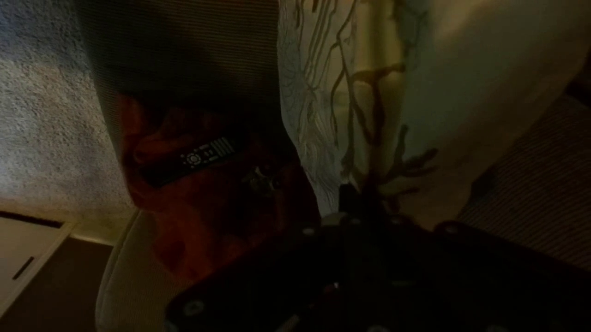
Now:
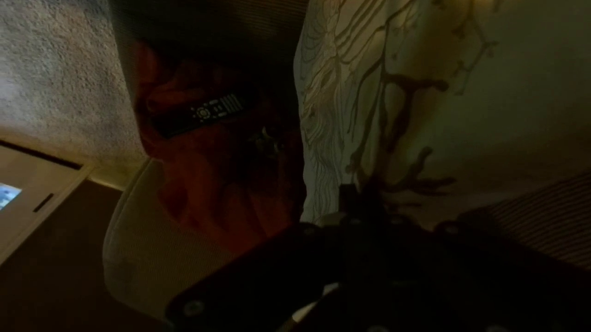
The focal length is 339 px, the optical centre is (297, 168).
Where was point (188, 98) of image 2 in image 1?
[177, 146]
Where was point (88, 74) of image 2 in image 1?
[66, 129]
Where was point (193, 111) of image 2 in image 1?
[183, 158]
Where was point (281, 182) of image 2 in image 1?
[282, 221]
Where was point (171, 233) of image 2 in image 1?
[168, 287]
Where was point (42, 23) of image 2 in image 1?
[15, 83]
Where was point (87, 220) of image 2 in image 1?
[72, 281]
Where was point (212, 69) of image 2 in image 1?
[200, 115]
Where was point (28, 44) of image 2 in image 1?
[0, 105]
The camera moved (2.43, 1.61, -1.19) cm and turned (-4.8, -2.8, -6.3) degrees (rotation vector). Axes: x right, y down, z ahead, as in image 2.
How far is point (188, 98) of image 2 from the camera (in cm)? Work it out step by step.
Same point in image 1: (177, 146)
Lens distortion: small
Corrected for the turn = (177, 146) rotated by (4.8, 2.8, 6.3) degrees = (199, 106)
Disparity in x = 199 - 188 = 11 px
Pixels from centre = 199 - 297 = -98 px
Depth = (focal length * move right - pixels from centre * move ahead) / disparity = (339 * 2.43 - (-98) * (-1.19)) / 11 = (823.77 - 116.62) / 11 = 707.15 / 11 = 64.3 cm
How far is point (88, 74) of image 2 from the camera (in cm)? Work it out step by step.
Same point in image 1: (66, 129)
Lens distortion: small
Corrected for the turn = (66, 129) rotated by (4.8, 2.8, 6.3) degrees = (93, 78)
Disparity in x = 93 - 88 = 5 px, too small to triangulate
Estimated depth ≈ 130.4 cm
